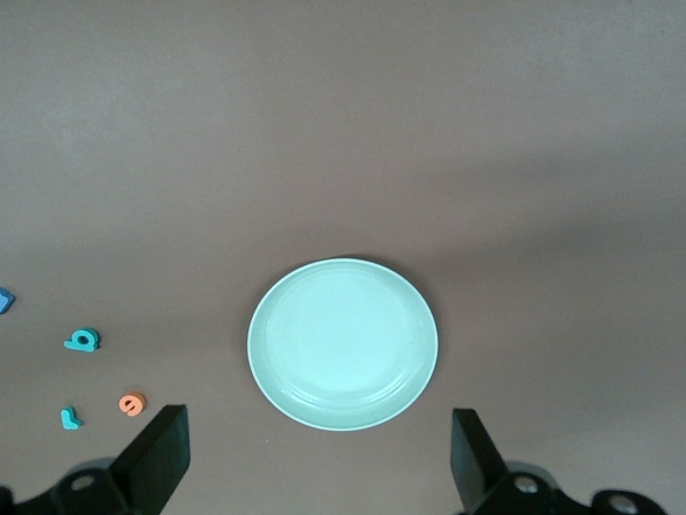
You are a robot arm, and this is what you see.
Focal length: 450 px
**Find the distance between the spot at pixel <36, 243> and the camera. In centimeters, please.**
46.8 centimeters

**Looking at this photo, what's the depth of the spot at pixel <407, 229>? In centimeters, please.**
46.2 centimeters

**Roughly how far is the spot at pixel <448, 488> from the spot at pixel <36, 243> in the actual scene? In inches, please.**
21.5 inches

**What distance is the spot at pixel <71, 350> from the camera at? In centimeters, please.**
50.2 centimeters

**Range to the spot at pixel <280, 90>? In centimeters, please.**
42.5 centimeters

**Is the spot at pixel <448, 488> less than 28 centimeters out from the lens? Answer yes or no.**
no

